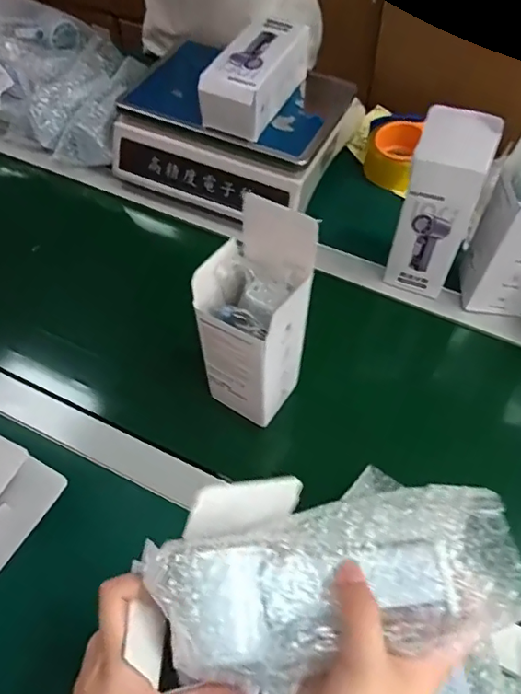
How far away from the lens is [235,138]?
2.254 feet

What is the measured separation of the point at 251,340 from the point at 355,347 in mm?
344

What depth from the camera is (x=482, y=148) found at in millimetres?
515

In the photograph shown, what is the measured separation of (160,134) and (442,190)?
372mm

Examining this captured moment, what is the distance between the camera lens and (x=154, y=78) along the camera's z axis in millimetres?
748

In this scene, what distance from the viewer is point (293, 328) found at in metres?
0.508

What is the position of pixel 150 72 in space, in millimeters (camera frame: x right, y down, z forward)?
(-153, -382, 763)

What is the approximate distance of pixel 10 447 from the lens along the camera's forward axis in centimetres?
48.1

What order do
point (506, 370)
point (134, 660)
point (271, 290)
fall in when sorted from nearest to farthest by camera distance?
point (134, 660)
point (271, 290)
point (506, 370)

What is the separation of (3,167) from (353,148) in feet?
1.890

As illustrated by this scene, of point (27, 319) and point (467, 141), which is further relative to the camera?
point (27, 319)

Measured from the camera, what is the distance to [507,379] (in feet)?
2.511

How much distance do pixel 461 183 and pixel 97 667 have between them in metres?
0.510

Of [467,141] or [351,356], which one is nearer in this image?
[467,141]

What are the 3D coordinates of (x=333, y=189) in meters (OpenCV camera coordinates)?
(0.108, -0.233, 0.810)

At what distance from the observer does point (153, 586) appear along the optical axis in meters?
0.306

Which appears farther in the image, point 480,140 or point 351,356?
point 351,356

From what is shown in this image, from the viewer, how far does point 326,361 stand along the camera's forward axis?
0.793m

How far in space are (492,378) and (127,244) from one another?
0.644 meters

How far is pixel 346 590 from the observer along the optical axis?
0.288 m

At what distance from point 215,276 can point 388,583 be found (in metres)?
0.293

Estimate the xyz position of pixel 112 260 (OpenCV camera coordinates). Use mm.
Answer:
(-267, -156, 993)

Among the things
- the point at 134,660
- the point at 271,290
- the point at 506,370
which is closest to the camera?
the point at 134,660
